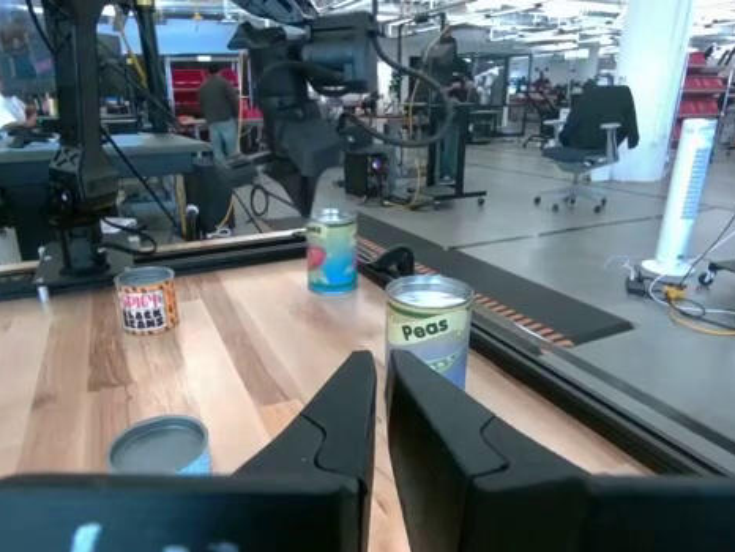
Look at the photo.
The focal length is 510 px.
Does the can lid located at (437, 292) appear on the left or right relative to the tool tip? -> right
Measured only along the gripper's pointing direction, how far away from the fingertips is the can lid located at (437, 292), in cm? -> 27.4
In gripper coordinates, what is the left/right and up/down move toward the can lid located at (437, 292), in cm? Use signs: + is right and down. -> (6.7, 8.6)
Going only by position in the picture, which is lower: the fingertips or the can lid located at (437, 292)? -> the fingertips
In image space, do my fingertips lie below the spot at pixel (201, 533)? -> no
